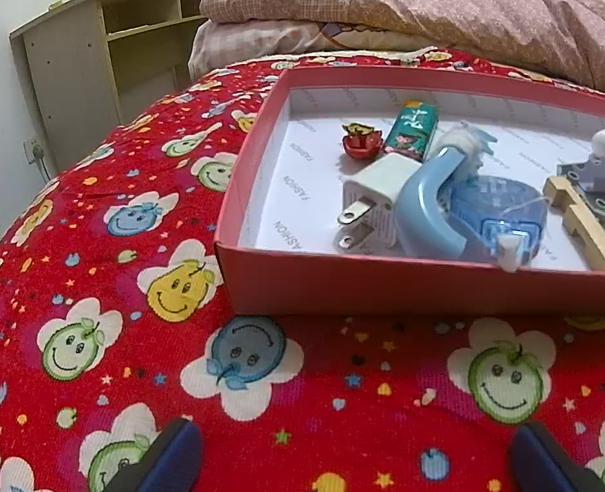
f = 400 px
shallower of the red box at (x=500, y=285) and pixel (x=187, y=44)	red box at (x=500, y=285)
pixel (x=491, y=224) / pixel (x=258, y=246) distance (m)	0.092
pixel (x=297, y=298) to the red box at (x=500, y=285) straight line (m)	0.064
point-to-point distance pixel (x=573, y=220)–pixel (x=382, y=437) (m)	0.131
